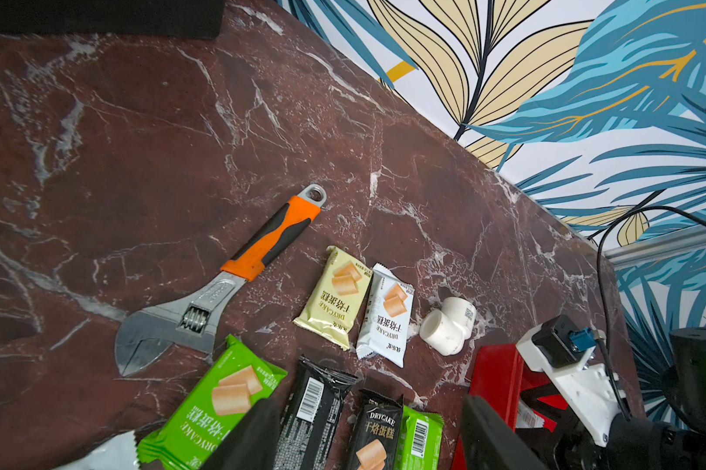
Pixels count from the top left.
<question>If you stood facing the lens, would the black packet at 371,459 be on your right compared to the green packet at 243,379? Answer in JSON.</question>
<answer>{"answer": "no"}</answer>
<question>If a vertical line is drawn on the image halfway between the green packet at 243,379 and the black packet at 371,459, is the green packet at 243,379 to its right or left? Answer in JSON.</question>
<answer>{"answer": "left"}</answer>
